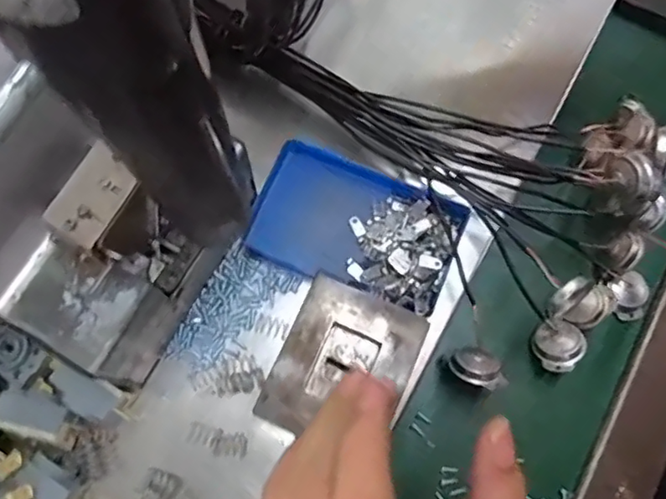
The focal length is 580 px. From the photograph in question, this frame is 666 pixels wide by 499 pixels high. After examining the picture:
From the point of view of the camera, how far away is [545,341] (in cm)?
33.3

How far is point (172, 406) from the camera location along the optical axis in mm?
305

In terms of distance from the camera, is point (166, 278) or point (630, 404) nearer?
point (166, 278)

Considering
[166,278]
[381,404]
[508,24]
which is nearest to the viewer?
[381,404]

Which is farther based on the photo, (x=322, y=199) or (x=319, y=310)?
(x=322, y=199)

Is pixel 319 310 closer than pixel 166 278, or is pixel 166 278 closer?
pixel 166 278

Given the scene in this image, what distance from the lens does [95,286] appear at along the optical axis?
0.243 meters

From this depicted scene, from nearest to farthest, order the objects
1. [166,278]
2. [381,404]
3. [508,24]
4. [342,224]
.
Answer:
[381,404] → [166,278] → [342,224] → [508,24]

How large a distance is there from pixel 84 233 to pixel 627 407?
0.304m

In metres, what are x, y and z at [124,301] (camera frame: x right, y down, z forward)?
(-0.090, 0.023, 0.243)

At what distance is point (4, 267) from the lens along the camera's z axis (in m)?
0.234

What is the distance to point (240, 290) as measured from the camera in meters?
0.323

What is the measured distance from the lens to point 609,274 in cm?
35.0

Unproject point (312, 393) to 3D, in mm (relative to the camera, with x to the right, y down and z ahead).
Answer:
(-10, 73, 292)

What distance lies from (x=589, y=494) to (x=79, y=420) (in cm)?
27.4

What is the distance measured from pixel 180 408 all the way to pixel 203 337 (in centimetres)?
3.9

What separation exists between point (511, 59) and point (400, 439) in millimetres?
253

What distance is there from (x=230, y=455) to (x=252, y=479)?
17 millimetres

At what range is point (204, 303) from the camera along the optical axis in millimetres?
319

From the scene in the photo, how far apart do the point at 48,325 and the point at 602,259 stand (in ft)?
0.980

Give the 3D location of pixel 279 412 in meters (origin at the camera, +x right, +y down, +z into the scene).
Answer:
(-0.026, 0.080, 0.281)

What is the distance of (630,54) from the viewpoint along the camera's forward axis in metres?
0.428

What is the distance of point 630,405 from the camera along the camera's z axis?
338 millimetres
